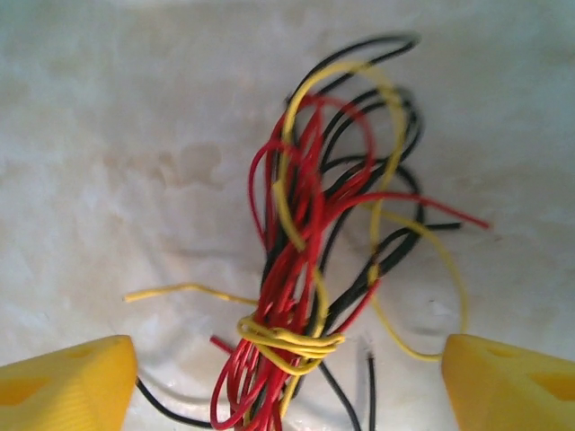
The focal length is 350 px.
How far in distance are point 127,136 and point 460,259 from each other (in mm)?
206

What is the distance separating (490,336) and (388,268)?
0.06 metres

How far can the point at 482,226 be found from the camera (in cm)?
18.4

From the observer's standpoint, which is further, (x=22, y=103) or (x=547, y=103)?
(x=22, y=103)

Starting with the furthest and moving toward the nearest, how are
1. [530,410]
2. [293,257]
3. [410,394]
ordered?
[410,394]
[293,257]
[530,410]

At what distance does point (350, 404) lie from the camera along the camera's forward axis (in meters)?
0.18

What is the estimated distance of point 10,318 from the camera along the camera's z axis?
0.22m

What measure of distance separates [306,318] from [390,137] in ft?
0.37

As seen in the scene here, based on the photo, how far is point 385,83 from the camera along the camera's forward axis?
0.20m

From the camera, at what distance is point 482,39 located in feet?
0.64

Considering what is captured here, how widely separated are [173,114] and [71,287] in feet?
0.40

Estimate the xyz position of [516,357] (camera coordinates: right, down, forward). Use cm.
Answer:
(4.9, 3.0, 7.5)

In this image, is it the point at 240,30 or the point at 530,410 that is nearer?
the point at 530,410

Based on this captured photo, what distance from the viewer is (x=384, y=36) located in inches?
7.99

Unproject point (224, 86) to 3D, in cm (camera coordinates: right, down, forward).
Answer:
(-3.8, -8.0, 21.3)

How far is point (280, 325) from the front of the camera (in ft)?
0.47

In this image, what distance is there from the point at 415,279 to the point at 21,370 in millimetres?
168

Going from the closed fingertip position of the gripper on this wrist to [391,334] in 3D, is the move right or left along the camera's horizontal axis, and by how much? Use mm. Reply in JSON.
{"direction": "right", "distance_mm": 53}

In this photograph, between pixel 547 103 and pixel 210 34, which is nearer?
pixel 547 103

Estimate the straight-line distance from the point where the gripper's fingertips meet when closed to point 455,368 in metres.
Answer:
0.04

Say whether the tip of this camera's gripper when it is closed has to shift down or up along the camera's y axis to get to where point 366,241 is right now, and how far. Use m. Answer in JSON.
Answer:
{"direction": "up", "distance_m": 0.023}

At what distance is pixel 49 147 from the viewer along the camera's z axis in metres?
0.23

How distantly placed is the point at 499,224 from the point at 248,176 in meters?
0.14

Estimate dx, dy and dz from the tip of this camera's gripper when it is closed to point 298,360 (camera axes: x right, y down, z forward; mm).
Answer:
(4, 23, 51)

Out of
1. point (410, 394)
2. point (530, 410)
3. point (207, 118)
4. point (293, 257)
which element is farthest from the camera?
point (207, 118)

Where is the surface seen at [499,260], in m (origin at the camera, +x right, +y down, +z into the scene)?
(0.109, 0.022, 0.182)

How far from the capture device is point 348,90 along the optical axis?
20.2cm
